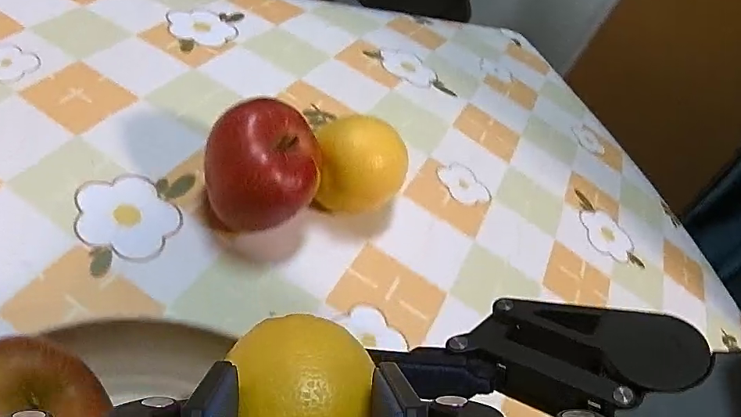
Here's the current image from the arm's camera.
Prompt: Let's figure out how wide the apple at (263, 156) is.
Response: About 2.2 inches.

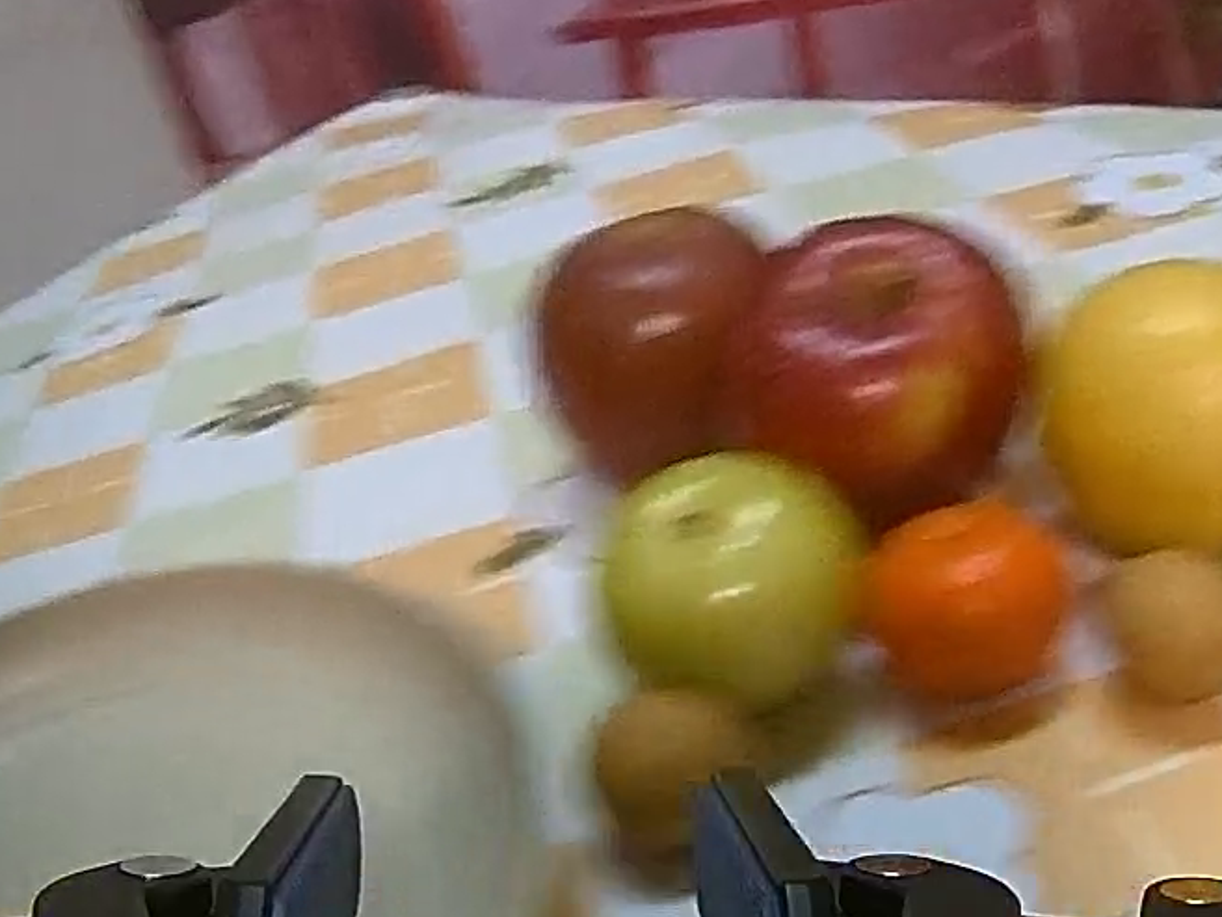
Prompt: Let's figure out how wide the green apple is.
Response: About 1.7 inches.

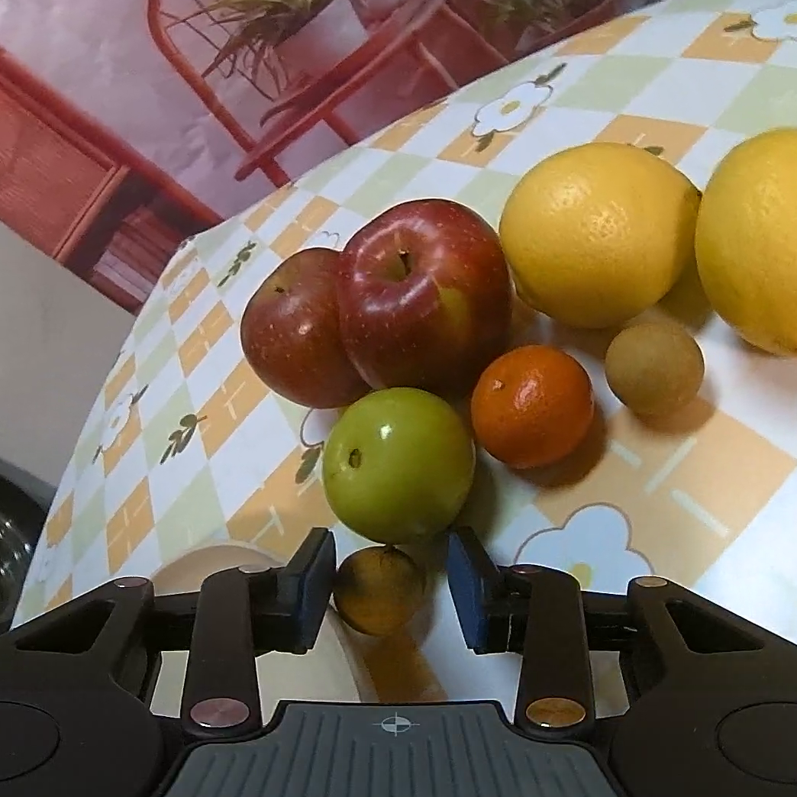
Prompt: Let's figure out how wide the tangerine is.
Response: About 1.3 inches.

